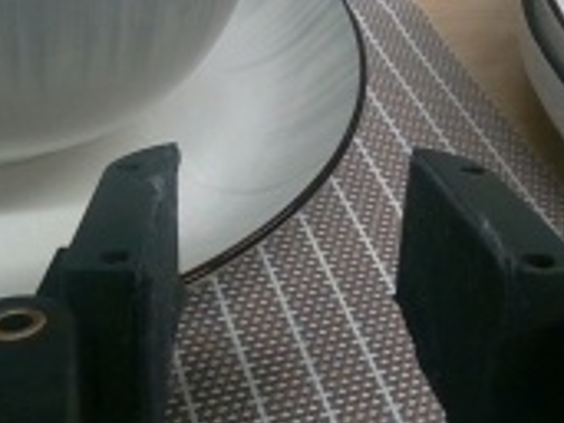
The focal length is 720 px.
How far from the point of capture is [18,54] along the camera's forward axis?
0.096m

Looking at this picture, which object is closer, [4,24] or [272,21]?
[4,24]

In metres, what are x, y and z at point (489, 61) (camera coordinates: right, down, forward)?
(0.066, -0.048, 0.233)

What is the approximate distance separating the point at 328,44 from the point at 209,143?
3.8 centimetres

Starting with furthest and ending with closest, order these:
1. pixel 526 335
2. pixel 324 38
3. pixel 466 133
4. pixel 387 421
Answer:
pixel 466 133, pixel 324 38, pixel 387 421, pixel 526 335

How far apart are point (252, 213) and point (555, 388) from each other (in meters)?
0.070

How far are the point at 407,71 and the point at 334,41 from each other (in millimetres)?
53

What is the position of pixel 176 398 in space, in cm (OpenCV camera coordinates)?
(-2.0, 3.4, 13.2)

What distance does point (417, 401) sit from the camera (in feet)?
0.472

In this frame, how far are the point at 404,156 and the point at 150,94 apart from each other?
88 millimetres

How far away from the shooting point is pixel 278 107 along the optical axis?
0.172 m

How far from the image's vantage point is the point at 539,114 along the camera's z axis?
219 mm

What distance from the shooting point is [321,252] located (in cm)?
16.4

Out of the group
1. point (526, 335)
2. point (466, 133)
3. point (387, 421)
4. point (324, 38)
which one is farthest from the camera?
point (466, 133)

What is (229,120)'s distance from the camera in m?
0.174

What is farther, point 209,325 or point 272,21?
point 272,21

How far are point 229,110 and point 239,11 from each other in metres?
0.038

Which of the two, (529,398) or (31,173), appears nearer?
(529,398)

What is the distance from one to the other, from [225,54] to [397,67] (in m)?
0.058

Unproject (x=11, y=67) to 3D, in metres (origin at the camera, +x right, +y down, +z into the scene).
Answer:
(-0.038, -0.020, 0.098)

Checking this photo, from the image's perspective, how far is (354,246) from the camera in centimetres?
16.7

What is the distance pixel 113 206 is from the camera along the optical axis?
0.269ft

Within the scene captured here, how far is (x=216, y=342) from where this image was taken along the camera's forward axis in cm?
14.2
